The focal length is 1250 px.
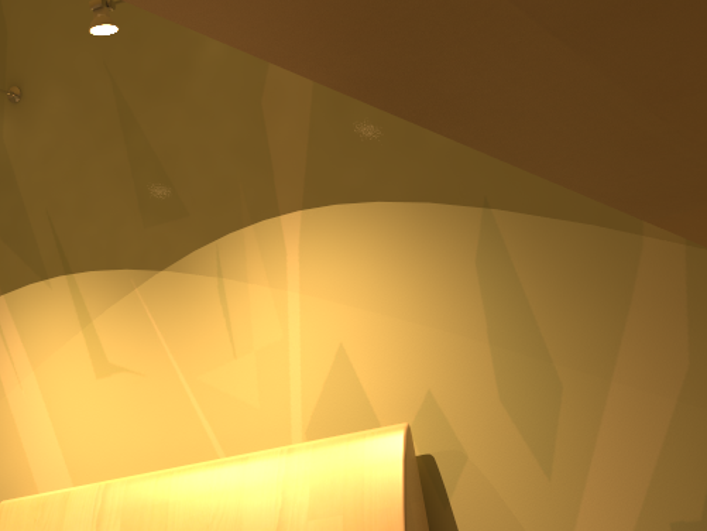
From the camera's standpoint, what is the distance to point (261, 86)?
105 inches

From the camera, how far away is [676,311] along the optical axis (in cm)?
224

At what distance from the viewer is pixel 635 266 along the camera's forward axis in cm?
228

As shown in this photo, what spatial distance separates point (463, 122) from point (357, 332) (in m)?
2.11

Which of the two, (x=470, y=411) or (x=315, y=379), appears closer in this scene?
(x=470, y=411)

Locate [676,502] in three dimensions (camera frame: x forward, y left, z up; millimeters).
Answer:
(2214, -587, -429)

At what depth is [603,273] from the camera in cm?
231

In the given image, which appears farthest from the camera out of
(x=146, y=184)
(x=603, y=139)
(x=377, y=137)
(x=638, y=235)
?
(x=146, y=184)

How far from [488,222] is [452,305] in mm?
177

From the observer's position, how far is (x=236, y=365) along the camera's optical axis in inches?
104

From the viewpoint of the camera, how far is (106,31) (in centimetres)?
224

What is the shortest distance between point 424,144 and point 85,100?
0.83 meters

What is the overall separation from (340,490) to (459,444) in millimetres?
247

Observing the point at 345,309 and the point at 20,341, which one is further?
the point at 20,341

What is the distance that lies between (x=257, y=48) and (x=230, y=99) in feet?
7.88

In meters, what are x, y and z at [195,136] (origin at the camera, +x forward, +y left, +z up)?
(2.73, 0.33, 0.27)

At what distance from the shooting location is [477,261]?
242 cm

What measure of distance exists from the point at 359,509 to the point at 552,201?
690 millimetres

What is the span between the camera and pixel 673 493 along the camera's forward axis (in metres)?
2.22

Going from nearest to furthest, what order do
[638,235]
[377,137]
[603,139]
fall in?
1. [603,139]
2. [638,235]
3. [377,137]

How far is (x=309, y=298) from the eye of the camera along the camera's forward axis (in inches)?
102

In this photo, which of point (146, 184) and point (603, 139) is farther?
point (146, 184)

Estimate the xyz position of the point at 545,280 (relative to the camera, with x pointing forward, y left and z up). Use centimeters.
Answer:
(236, -36, -3)
